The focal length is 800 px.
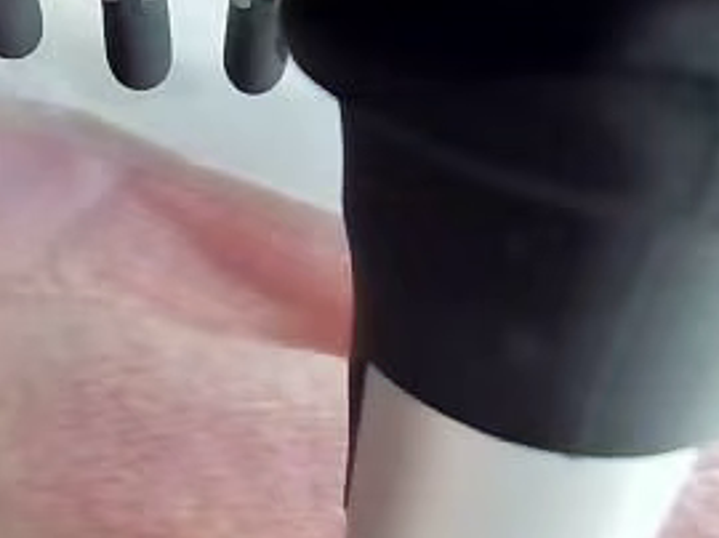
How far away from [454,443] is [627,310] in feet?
0.065

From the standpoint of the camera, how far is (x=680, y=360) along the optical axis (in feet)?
0.216

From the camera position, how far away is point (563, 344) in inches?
2.55

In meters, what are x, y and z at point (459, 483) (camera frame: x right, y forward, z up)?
(0.009, 0.074, -0.019)

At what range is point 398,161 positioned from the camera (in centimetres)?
6.4

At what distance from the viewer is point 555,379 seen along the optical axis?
0.067 m

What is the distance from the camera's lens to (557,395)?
68mm

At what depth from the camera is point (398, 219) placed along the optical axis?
0.215 ft

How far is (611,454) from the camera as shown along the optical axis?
0.071 metres

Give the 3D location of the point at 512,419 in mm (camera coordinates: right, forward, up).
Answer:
(13, 70, -12)

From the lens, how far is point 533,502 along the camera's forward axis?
2.87 inches

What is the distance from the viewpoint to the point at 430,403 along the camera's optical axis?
7.2cm

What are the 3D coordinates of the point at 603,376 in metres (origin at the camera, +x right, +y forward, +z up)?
(0.019, 0.066, -0.008)
